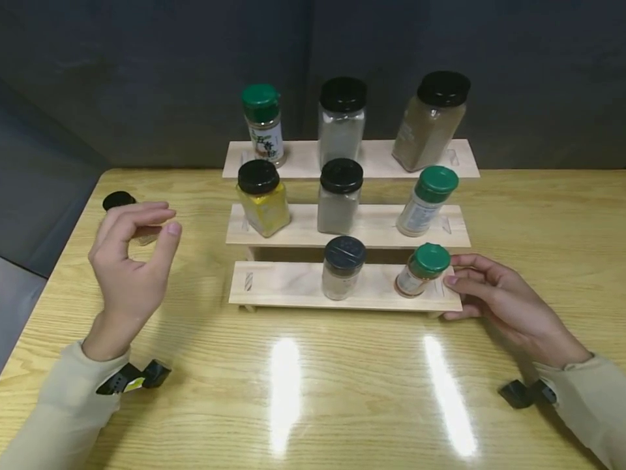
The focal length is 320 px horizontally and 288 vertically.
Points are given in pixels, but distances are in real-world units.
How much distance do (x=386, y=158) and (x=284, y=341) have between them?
29.4 cm

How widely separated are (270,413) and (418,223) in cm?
30.9

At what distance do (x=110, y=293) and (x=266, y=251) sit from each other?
0.851 ft

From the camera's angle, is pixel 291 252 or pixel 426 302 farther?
pixel 291 252

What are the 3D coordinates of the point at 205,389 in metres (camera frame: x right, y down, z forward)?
(-0.138, 0.221, 0.402)

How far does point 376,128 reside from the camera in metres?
0.47

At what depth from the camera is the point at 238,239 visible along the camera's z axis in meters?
0.39

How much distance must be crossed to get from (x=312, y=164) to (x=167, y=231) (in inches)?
7.31

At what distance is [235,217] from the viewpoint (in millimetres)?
410

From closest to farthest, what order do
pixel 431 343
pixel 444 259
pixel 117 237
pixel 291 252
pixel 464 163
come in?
pixel 117 237
pixel 444 259
pixel 464 163
pixel 431 343
pixel 291 252

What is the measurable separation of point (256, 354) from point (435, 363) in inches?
9.07

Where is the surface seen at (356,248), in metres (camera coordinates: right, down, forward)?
(0.043, 0.015, 0.321)

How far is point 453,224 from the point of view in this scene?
40.0 centimetres

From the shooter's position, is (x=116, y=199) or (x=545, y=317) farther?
(x=116, y=199)

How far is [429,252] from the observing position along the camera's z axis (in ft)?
1.10

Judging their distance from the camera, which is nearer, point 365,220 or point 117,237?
point 117,237

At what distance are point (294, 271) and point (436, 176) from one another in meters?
0.22

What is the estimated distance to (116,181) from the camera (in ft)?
1.99

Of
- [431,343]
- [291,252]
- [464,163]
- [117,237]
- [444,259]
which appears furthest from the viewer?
[291,252]

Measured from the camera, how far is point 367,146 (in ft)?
1.28

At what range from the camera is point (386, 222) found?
1.325ft

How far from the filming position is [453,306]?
40.7cm

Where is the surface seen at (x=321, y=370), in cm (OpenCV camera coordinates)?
(1.1, 19.3, 41.2)
